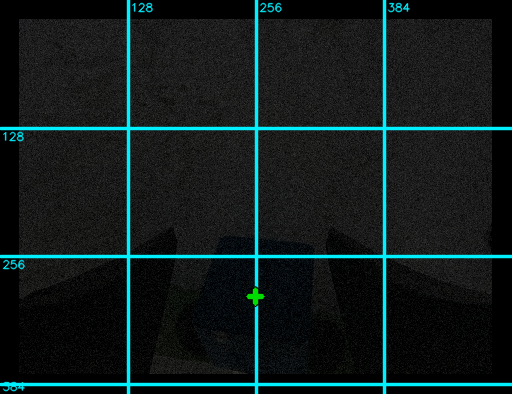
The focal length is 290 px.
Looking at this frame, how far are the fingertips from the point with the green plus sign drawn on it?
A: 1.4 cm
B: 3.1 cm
B
